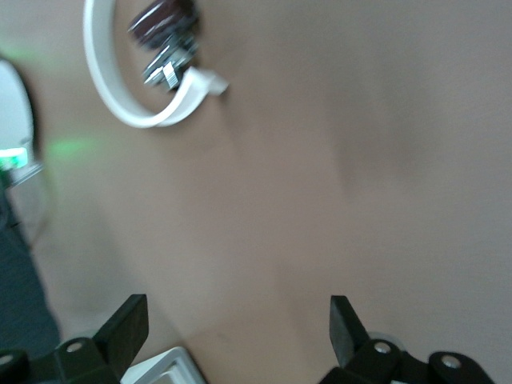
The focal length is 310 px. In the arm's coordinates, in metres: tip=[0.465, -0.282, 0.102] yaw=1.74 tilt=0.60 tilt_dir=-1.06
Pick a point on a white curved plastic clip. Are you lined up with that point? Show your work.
White curved plastic clip: at (200, 83)
Where the gripper would land if lowered straight down: (319, 239)
Error right in the image ~ -0.098 m
Error up in the image ~ 0.124 m
Image right, in the arm's axes = (cos(yaw), sin(yaw)) = (cos(1.74), sin(1.74)) = (-0.168, 0.986)
Image up, in the arm's axes = (-sin(yaw), cos(yaw)) = (-0.986, -0.168)
Move = error right * image right + error up * image up = -0.098 * (-0.168, 0.986) + 0.124 * (-0.986, -0.168) = (-0.106, -0.117) m
Goal = tip + move = (0.465, -0.282) + (-0.106, -0.117) = (0.359, -0.399) m
Distance to move = sqrt((-0.106)**2 + (-0.117)**2) = 0.158 m
Lined up (within 0.02 m)? 0.158 >= 0.02, so no
